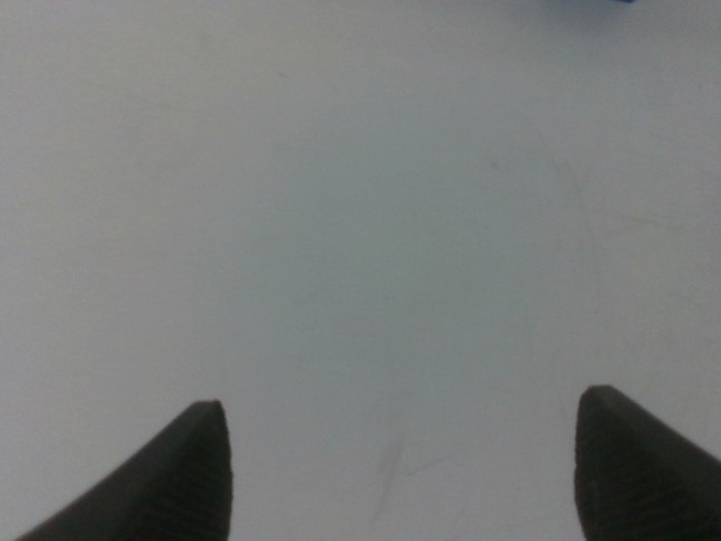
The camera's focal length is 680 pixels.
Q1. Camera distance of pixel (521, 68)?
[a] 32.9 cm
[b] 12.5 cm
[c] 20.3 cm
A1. [a]

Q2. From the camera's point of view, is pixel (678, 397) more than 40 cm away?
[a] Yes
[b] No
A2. [b]

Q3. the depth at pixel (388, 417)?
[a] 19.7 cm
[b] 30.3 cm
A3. [b]

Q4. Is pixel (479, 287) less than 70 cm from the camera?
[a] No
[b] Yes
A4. [b]

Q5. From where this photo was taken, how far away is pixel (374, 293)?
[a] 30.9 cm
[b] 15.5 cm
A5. [a]

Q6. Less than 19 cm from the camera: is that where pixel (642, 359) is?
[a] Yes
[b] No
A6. [b]

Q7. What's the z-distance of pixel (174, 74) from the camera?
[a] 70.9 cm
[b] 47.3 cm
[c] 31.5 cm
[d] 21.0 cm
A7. [c]

